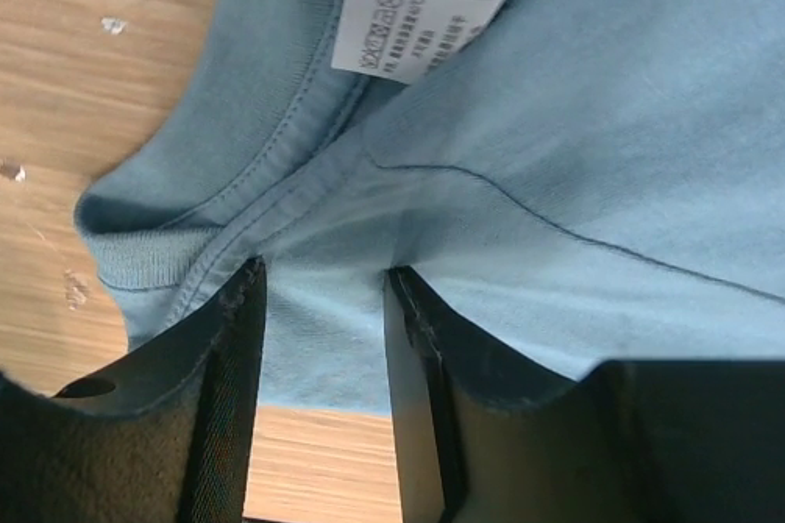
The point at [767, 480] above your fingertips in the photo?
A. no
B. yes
A
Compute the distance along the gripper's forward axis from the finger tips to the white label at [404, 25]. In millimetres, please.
5 mm
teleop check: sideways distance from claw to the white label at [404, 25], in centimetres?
right 1.4 cm
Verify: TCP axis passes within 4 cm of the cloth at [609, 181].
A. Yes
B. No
B
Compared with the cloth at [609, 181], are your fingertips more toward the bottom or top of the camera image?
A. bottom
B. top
A
